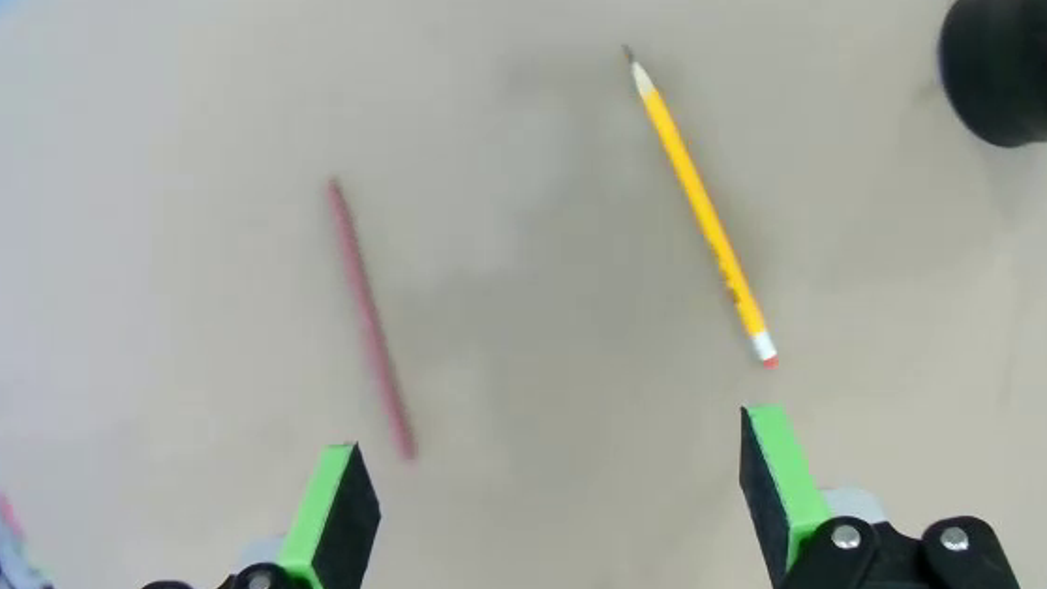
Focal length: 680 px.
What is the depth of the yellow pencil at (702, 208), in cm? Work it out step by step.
Physical size ≈ 15.7 cm
Edges: (633, 55), (774, 366)
Size in pixels = √((774 - 633)² + (366 - 55)²) = 341 px
Distance = focal length · physical size / size in pixels = 680 · 15.7 / 341 = 31.3 cm
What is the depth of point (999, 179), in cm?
28.8
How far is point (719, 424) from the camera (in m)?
0.31
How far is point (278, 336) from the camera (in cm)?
32.3
